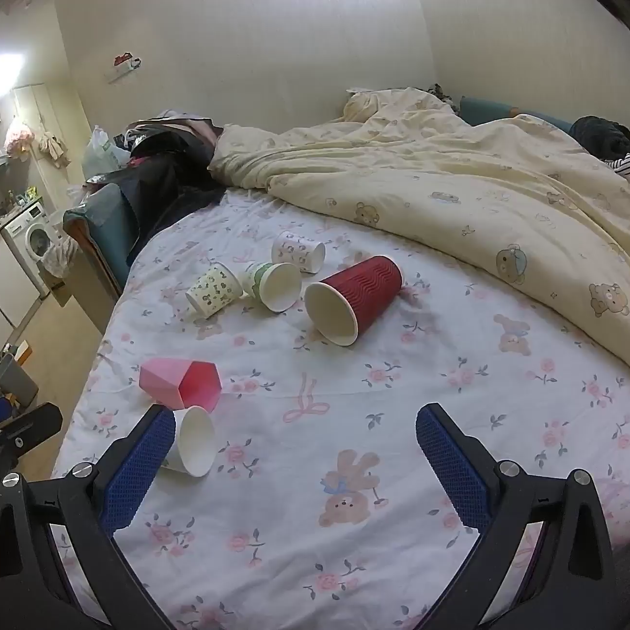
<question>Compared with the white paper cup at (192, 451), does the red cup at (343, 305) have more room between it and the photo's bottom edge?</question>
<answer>yes</answer>
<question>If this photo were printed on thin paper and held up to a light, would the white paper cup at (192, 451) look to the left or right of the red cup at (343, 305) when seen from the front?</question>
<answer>left</answer>
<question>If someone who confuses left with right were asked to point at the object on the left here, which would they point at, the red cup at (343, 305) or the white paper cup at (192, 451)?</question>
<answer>the red cup</answer>
